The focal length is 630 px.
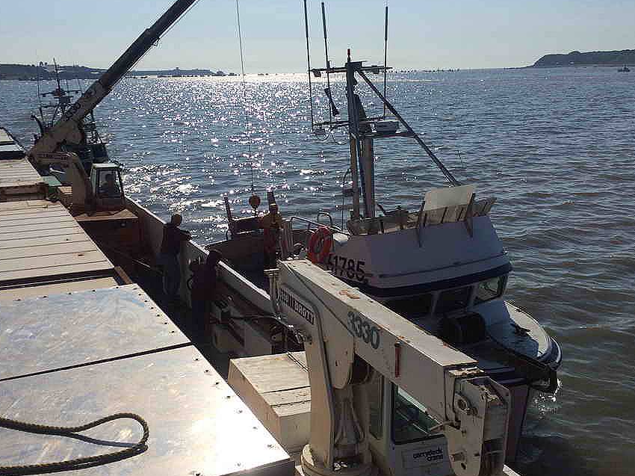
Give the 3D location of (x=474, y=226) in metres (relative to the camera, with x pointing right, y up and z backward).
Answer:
(2.77, 0.19, -11.20)

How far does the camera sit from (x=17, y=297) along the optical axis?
6.43 metres

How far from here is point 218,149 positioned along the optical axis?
2145 inches

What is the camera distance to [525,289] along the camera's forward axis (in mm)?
17984

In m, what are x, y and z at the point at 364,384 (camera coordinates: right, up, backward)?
(0.44, -1.38, -5.89)

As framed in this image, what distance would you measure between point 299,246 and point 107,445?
9427 millimetres

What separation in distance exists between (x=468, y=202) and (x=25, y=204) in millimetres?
8398

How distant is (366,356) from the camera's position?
4.78 meters

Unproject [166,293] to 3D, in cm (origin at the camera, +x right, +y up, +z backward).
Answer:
(-343, -126, -1420)

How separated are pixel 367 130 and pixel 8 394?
365 inches

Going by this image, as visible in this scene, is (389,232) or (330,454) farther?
(389,232)

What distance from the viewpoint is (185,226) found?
26.4 m

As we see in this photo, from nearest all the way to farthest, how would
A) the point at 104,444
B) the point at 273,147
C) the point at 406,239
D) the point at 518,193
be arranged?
the point at 104,444 → the point at 406,239 → the point at 518,193 → the point at 273,147

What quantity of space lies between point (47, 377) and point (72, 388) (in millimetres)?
282

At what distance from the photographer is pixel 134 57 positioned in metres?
21.5

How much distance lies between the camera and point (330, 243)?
37.3ft

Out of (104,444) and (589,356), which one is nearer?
(104,444)

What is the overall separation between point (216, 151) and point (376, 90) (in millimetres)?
41497

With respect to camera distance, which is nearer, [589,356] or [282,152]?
[589,356]

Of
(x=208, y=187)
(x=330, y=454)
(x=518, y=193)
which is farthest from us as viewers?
(x=208, y=187)

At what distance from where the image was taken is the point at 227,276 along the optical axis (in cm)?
1280

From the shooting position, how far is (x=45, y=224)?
401 inches

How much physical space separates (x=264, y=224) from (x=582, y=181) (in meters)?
22.1
